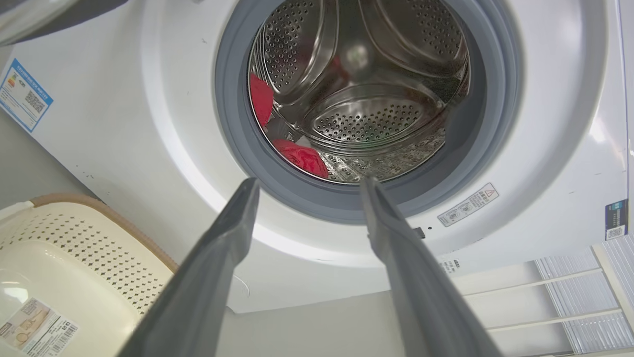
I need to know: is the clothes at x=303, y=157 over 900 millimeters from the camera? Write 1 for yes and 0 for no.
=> 0
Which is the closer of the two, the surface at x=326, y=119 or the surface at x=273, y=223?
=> The surface at x=273, y=223.
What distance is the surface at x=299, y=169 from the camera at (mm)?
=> Approximately 464 millimeters.
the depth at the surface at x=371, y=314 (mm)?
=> Approximately 1234 millimeters.
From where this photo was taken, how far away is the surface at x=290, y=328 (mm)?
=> Approximately 778 millimeters.
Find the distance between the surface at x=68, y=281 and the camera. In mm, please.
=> Approximately 394 millimeters.
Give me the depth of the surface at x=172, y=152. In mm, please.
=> Approximately 361 millimeters.
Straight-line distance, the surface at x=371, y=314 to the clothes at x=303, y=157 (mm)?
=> Approximately 1049 millimeters.
